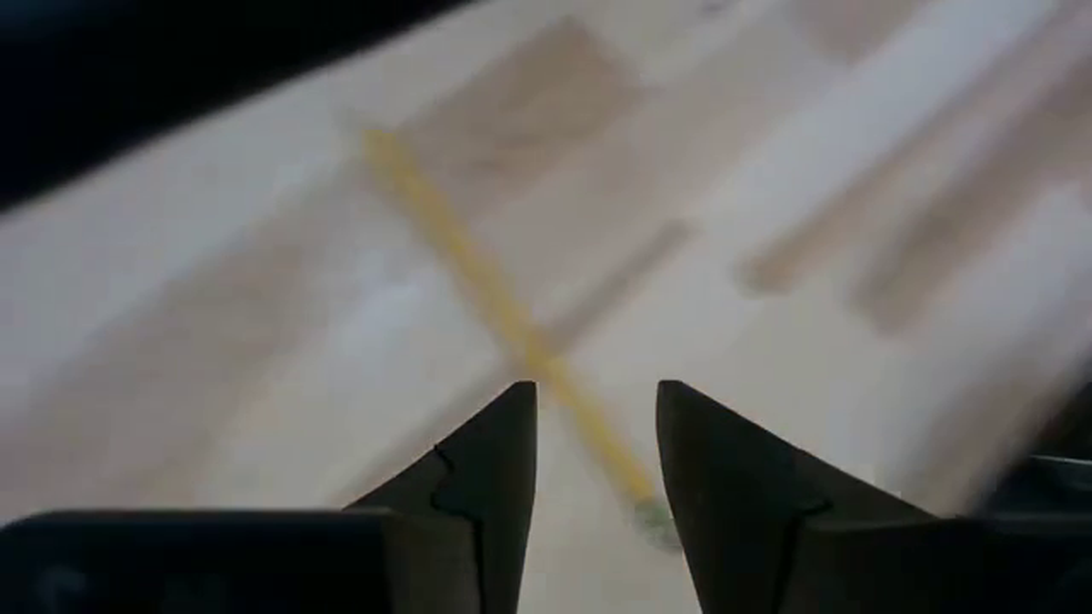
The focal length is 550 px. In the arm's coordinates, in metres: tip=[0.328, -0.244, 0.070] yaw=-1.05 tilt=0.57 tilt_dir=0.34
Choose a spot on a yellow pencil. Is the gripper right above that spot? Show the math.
Yellow pencil: at (497, 307)
Spot straight below the gripper: (556, 419)
Offset right in the image ≈ -0.020 m
Offset up in the image ≈ 0.037 m
Image right, in the arm's axes = (cos(yaw), sin(yaw)) = (cos(-1.05), sin(-1.05)) = (0.498, -0.867)
Image up, in the arm's axes = (-sin(yaw), cos(yaw)) = (0.867, 0.498)
Move = offset right × image right + offset up × image up = -0.020 × (0.498, -0.867) + 0.037 × (0.867, 0.498) = (0.022, 0.036) m
Target = tip + move = (0.328, -0.244) + (0.022, 0.036) = (0.350, -0.208) m
Length of the move = √(0.022² + 0.036²) = 0.042 m
Lined up (within 0.02 m)? 0.042 ≥ 0.02, so no
